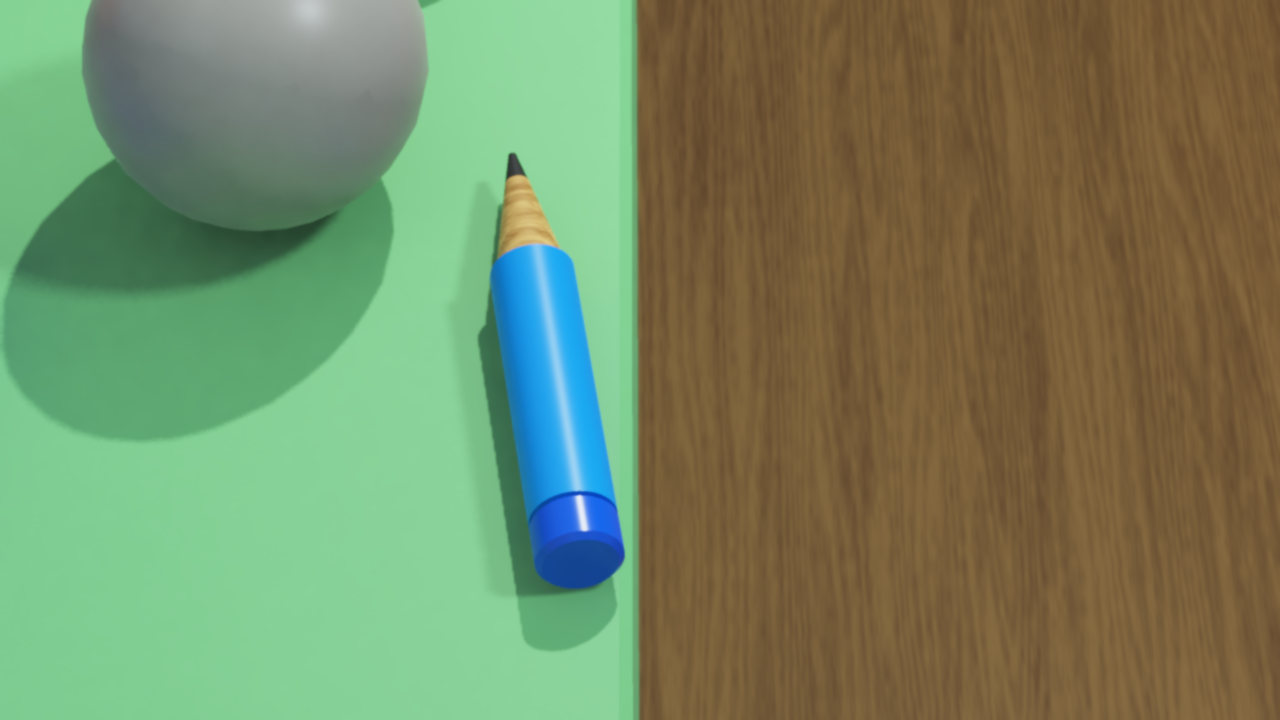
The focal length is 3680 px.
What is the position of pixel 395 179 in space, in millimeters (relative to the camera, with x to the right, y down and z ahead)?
(-42, -31, 626)

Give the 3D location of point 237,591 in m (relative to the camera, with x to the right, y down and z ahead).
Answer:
(-0.062, 0.036, 0.569)

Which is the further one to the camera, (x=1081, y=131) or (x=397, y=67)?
(x=1081, y=131)

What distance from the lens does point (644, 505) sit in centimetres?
137.3

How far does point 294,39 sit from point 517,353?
0.199ft

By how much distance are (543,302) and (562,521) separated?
1.75 inches

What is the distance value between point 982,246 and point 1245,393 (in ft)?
0.405

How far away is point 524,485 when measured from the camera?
569 mm

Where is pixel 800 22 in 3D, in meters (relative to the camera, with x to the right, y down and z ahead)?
(0.067, -0.141, 1.539)

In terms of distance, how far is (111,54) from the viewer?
58.7cm

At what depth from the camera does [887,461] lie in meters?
1.383

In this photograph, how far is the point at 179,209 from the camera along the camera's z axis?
0.600 metres

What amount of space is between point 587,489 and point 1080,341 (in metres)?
0.874

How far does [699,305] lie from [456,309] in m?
0.834

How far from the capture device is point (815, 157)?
1.488 meters

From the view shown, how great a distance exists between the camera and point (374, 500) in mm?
580

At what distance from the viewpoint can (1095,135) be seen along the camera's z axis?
1.490 m

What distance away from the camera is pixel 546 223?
60.4 centimetres

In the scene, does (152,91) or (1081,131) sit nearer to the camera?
(152,91)
